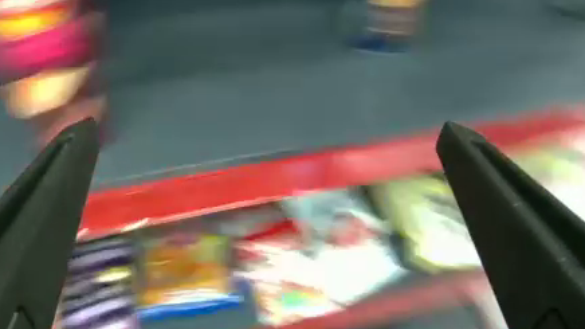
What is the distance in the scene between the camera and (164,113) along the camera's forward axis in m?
0.445

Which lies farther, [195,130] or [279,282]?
[279,282]

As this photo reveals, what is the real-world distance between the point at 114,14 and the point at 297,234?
478mm

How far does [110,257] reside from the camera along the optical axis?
744 mm

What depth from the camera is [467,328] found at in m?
1.223

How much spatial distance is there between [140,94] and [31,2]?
0.188 metres

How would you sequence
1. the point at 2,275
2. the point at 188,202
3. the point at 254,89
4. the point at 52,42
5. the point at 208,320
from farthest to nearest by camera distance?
the point at 208,320 > the point at 254,89 > the point at 188,202 > the point at 52,42 > the point at 2,275

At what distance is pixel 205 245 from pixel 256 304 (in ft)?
0.443

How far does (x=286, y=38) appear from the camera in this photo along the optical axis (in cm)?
57.1

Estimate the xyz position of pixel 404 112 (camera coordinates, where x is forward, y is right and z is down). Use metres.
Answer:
(0.489, 0.119, -0.056)

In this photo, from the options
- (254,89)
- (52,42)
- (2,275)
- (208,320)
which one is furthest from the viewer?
(208,320)

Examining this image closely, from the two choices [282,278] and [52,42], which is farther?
[282,278]

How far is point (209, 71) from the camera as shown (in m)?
0.506

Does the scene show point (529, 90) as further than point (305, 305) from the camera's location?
No

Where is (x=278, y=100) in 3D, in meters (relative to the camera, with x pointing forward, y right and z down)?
(0.479, -0.017, -0.070)

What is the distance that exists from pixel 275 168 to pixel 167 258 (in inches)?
16.43

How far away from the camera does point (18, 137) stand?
396 millimetres

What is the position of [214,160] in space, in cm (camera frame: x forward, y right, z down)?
(40.3, -7.4, -0.4)

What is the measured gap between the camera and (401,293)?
0.817 metres

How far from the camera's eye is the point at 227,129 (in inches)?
17.19

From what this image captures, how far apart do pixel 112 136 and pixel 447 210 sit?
70.9 centimetres

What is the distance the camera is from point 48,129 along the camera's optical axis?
1.136 feet

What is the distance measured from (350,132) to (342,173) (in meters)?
0.044
